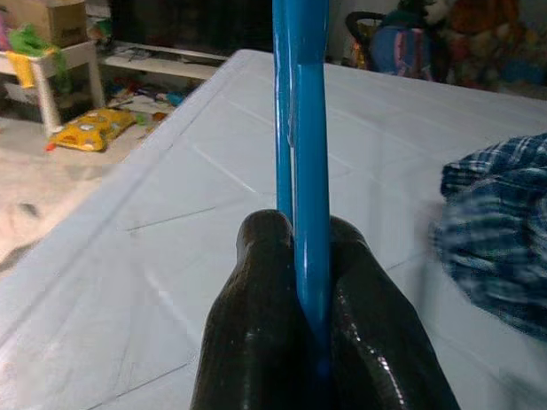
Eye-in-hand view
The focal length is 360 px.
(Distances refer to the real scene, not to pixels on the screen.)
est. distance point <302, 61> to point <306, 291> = 4.9 centimeters.
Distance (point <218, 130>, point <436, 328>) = 33.1 centimeters.
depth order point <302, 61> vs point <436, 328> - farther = Point <436, 328>.
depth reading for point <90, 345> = 20.2 centimeters.
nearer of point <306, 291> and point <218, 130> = Point <306, 291>.
